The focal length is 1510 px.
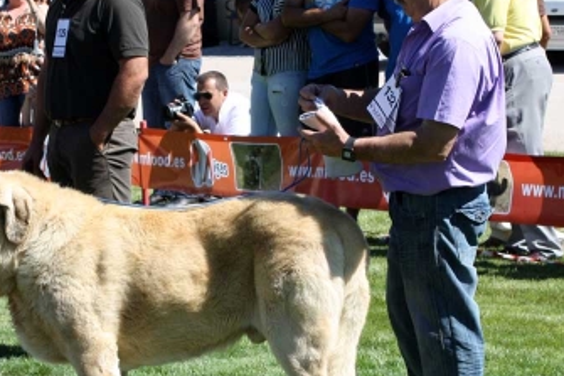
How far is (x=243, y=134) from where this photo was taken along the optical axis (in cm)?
1188

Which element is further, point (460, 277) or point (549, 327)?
point (549, 327)

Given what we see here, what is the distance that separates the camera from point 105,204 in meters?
6.22

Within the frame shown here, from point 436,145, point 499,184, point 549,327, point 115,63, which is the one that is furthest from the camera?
point 499,184

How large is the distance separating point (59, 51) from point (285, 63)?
4.02 meters

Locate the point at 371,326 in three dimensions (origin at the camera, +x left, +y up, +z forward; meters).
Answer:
(-0.54, -0.83, 9.09)

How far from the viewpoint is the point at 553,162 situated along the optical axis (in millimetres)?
10457

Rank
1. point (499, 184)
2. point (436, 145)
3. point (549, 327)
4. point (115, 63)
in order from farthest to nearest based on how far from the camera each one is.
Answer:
point (499, 184)
point (549, 327)
point (115, 63)
point (436, 145)

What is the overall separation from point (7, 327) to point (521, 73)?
391 cm

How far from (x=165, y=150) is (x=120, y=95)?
5.31 metres

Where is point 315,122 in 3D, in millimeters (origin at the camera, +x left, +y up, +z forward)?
(-127, 247, 5688)

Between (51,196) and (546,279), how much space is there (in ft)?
16.6

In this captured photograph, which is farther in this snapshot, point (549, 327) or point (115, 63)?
point (549, 327)

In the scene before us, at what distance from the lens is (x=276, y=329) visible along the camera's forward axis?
229 inches

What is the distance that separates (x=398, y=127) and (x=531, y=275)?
4830 mm

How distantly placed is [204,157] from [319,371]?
6.20m

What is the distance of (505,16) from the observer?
1030 cm

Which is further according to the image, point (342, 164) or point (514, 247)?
point (514, 247)

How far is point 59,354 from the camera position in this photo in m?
6.02

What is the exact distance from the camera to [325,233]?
584cm

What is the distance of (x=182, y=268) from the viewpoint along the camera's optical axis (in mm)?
5933

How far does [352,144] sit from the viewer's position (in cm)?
566

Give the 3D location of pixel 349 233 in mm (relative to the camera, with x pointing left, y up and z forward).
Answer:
(-264, -179, 5927)
